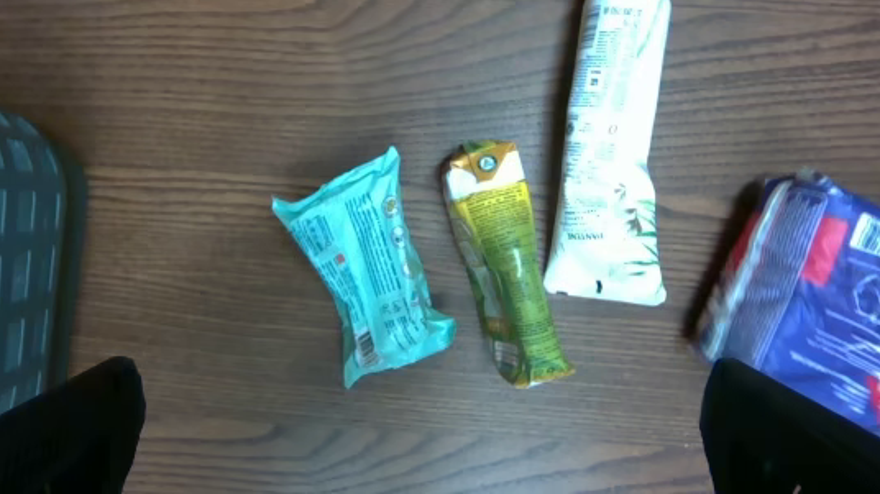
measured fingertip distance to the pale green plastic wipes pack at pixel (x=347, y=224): 22.6 cm
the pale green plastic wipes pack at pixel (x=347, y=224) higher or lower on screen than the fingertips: higher
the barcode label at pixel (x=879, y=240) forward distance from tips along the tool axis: 17.2 cm
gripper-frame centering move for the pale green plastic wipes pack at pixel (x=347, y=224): left by 3.9 cm; down by 8.0 cm
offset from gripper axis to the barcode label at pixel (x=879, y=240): right by 24.8 cm; down by 7.0 cm
